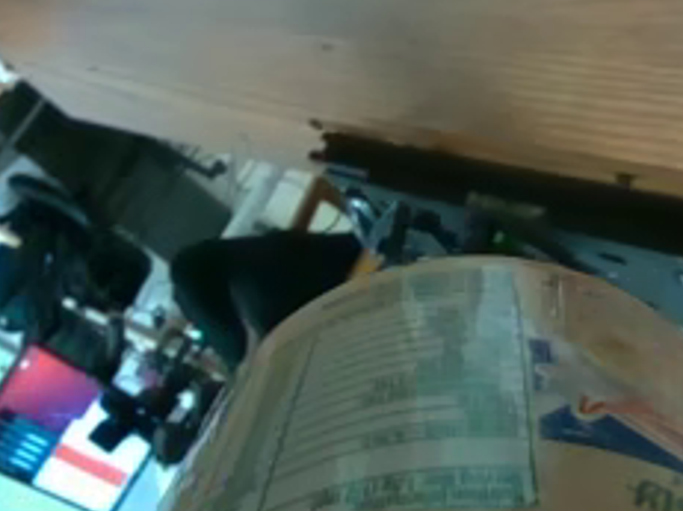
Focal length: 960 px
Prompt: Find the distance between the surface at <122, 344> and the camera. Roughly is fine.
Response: Estimated at 3.2 m.

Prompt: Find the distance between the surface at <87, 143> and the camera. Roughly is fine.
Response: Estimated at 4.3 m.

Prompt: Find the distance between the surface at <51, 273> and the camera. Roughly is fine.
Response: Estimated at 4.1 m.

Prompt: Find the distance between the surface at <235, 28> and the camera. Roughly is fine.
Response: Estimated at 0.5 m.

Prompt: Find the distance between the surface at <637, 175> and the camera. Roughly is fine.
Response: Estimated at 0.4 m.

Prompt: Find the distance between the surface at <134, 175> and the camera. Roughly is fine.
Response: Estimated at 4.3 m.

